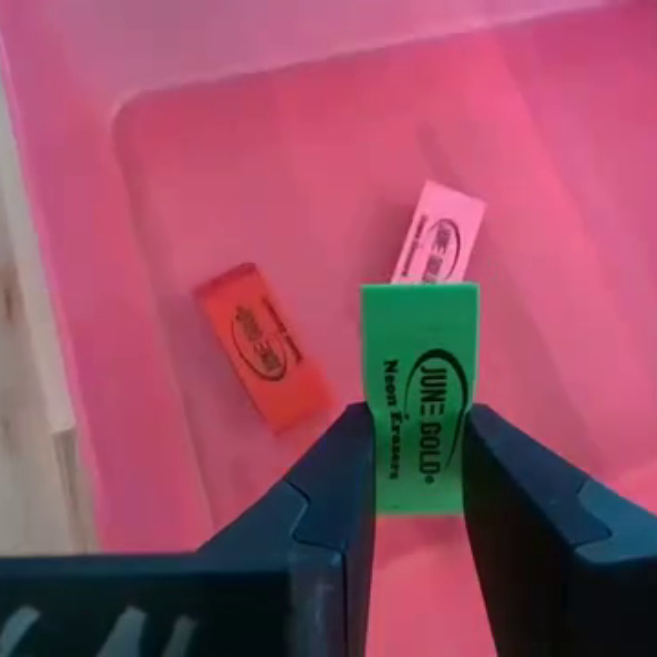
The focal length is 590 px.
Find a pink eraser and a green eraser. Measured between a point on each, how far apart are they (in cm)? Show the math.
Pink eraser: at (448, 218), depth: about 18.9 cm
Green eraser: at (418, 316), depth: about 9.4 cm
Offset across the image: about 3.8 cm
Depth offset = 18.9 - 9.4 = 9.5 cm
Straight-line distance = sqrt(offset across the image^2 + depth offset^2) = sqrt(3.8^2 + 9.5^2) = 10.2 cm
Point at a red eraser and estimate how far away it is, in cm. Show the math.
Position in the image: (280, 375)
Edges: (222, 275), (304, 416)
Apparent size = sqrt((304 - 222)^2 + (416 - 275)^2) = 163 px
Physical size: about 4.9 cm
Depth = focal length * physical size / apparent size = 590 * 4.9 / 163 = 17.7 cm
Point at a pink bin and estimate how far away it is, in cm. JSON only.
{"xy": [239, 126], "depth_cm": 19.7}
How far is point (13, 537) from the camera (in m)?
0.155
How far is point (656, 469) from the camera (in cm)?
18.3
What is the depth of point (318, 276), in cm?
18.6
